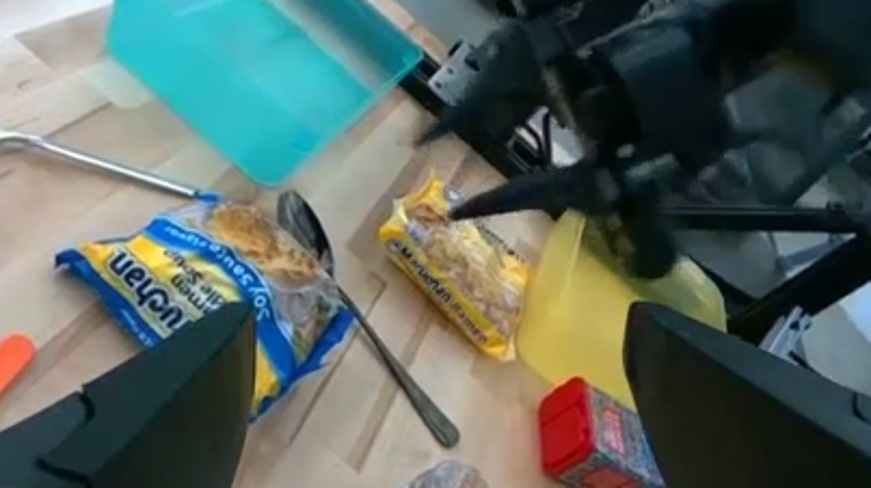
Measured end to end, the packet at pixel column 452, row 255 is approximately 13 centimeters.
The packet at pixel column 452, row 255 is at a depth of 53 centimeters.
